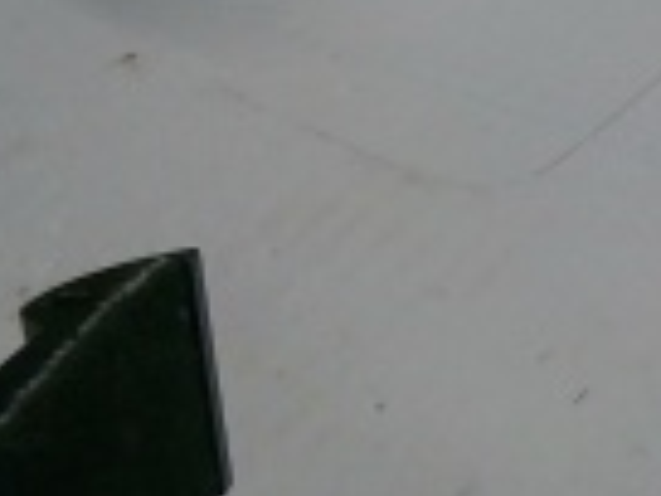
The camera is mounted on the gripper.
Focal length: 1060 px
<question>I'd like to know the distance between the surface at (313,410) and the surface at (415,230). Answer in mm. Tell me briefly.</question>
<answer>Roughly 60 mm.</answer>
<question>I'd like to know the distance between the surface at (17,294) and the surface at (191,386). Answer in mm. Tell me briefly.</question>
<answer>Roughly 215 mm.</answer>
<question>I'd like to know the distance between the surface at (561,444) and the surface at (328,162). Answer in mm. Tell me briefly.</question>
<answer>Roughly 125 mm.</answer>
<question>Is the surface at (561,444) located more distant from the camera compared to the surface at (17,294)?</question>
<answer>No</answer>
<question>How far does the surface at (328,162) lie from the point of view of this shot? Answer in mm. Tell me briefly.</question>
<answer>311 mm, roughly.</answer>
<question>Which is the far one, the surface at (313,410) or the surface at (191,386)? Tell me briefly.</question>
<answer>Farther: the surface at (313,410)</answer>
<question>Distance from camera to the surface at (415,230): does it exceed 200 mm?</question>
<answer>Yes</answer>
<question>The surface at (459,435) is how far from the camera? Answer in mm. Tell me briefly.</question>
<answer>The camera is 225 mm from the surface at (459,435).</answer>
